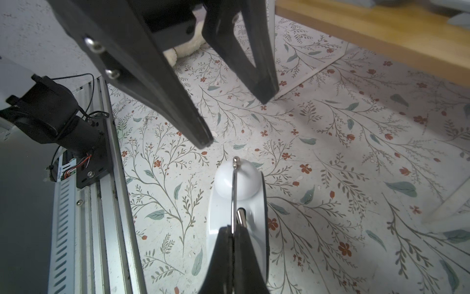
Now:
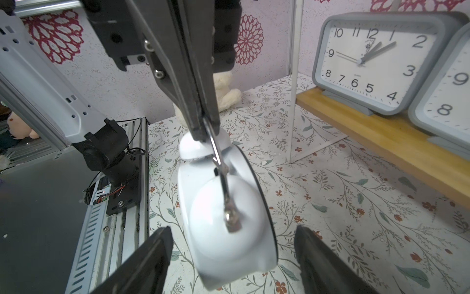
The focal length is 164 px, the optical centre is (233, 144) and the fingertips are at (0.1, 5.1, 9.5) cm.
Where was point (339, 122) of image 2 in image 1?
[333, 24]
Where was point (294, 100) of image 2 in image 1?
[273, 10]
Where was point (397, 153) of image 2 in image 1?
[409, 46]
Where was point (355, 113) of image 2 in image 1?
[352, 9]
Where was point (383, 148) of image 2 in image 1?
[391, 44]
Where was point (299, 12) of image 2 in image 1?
out of view
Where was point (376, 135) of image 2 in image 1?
[381, 29]
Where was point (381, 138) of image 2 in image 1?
[387, 32]
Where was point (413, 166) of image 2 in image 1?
[431, 57]
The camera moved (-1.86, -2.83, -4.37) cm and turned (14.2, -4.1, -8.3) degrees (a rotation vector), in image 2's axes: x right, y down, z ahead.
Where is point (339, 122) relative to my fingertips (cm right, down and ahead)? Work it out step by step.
Same point in image 1: (333, 24)
Lens distortion: small, but non-square pixels can throw off triangulation
Depth ≈ 22.9 cm
Right of the camera ≈ 14.9 cm
Down from the camera ≈ -2.7 cm
Offset = (right, down, depth) - fingertips = (14.9, -2.7, 22.9) - (0.1, 5.1, 9.5) = (14.8, -7.8, 13.4) cm
Is that point where the fingertips would close? no
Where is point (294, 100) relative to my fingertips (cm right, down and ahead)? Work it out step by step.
Same point in image 1: (273, 10)
Lens distortion: small, but non-square pixels can throw off triangulation
Depth ≈ 29.8 cm
Right of the camera ≈ 11.1 cm
Down from the camera ≈ -7.3 cm
Offset = (right, down, depth) - fingertips = (11.1, -7.3, 29.8) - (0.1, 5.1, 9.5) = (11.0, -12.4, 20.3) cm
Is that point where the fingertips would close? no
